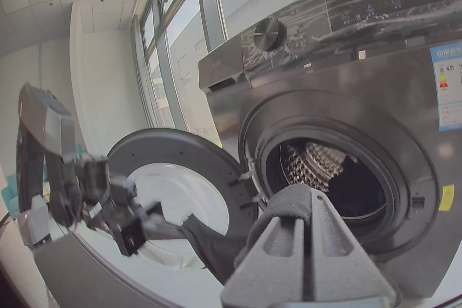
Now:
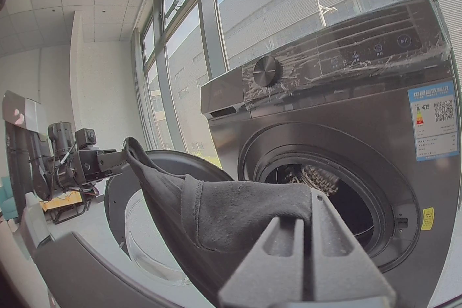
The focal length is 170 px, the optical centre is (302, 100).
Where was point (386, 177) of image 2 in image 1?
[404, 150]
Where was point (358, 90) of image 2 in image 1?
[373, 49]
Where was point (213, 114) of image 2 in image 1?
[211, 88]
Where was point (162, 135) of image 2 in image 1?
[165, 123]
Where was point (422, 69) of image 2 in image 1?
[445, 24]
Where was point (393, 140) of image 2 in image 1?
[413, 106]
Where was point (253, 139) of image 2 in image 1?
[254, 112]
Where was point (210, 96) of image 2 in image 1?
[208, 69]
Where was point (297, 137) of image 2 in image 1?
[302, 107]
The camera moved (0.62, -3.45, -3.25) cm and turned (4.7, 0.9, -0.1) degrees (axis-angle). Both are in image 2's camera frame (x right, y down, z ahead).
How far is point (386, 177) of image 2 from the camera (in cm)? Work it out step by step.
Same point in image 1: (404, 150)
Lens distortion: too large to triangulate
Depth ≈ 24.8 cm
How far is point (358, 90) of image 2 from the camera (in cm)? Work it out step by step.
Same point in image 1: (373, 49)
Lens distortion: too large to triangulate
Depth ≈ 24.4 cm
